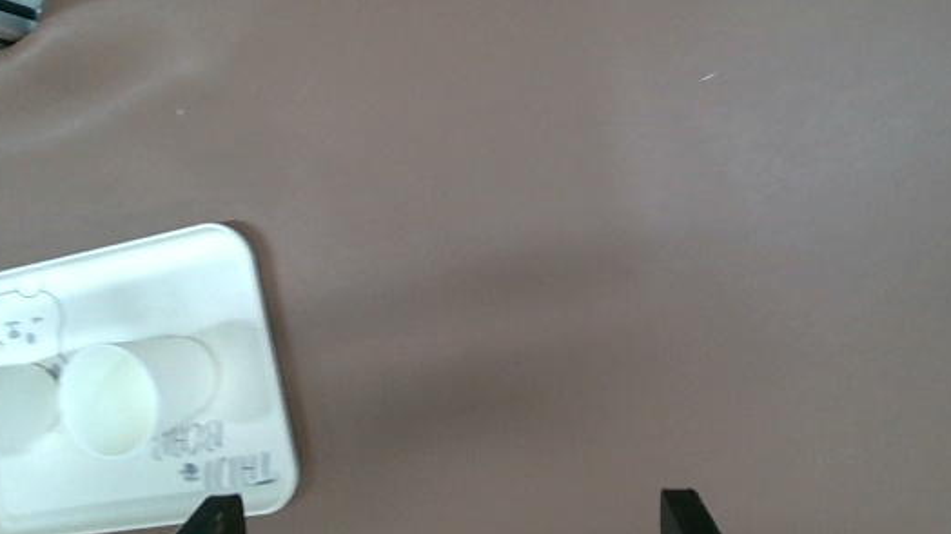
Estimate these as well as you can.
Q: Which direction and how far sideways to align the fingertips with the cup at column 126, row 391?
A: left by 0.260 m
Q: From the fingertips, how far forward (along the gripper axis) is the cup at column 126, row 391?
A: around 0.342 m
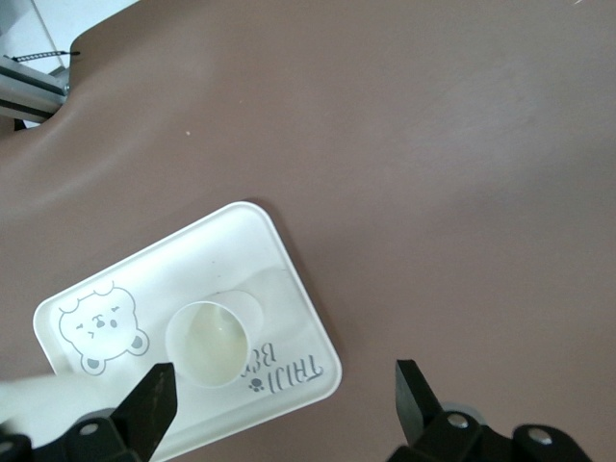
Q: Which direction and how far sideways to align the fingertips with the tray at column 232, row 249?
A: left by 0.068 m
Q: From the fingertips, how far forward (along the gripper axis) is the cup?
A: around 0.213 m
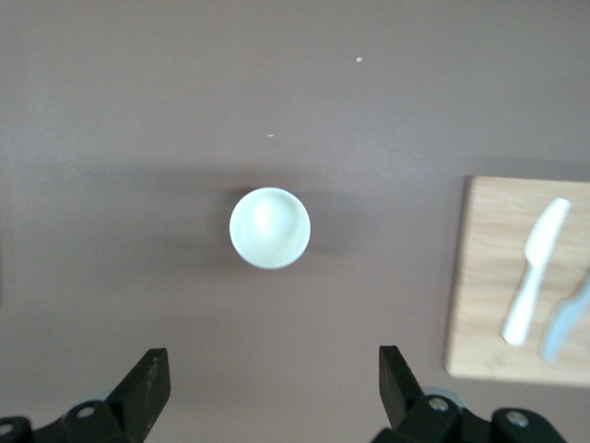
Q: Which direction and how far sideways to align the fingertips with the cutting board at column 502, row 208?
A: right by 0.241 m
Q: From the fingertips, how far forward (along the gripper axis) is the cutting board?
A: around 0.235 m
